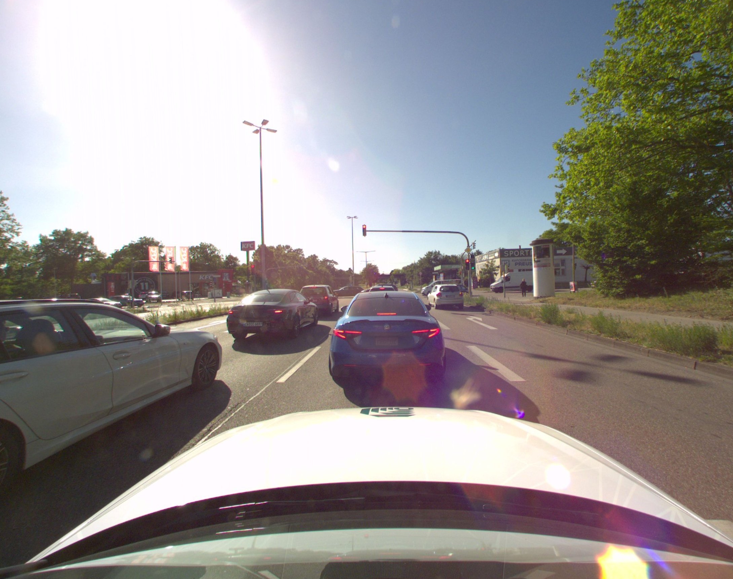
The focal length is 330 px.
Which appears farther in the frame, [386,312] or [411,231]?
[411,231]

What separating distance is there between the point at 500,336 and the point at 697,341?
4.24 metres

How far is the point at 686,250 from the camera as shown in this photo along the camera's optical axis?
12.0 m

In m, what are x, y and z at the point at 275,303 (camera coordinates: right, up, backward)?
(-2.45, -0.38, -9.05)

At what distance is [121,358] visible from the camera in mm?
3523

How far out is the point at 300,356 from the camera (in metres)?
7.12

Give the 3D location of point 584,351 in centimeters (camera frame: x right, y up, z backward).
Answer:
(481, -135, -694)

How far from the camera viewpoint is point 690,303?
10.8 metres

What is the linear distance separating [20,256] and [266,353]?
1049 inches

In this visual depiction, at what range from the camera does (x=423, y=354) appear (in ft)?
15.1

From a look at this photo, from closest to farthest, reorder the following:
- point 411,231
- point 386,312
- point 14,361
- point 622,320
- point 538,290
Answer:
1. point 14,361
2. point 386,312
3. point 622,320
4. point 538,290
5. point 411,231

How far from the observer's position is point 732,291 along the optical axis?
10.0m

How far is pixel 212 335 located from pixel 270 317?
362 cm

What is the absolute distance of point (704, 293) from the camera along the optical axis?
1115 cm

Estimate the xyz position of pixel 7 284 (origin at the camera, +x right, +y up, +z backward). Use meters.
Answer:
(-83.41, 1.31, -80.61)

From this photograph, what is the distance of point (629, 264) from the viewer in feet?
44.9

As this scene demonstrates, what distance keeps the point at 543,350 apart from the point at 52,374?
7.96 metres

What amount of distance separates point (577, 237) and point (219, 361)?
18.0m

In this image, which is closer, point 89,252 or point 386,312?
point 386,312

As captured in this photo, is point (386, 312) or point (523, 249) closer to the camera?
point (386, 312)

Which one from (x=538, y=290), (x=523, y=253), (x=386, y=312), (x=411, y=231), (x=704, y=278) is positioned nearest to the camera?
(x=386, y=312)

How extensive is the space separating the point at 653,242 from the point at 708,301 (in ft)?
10.3

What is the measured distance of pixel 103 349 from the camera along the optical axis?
3373 mm
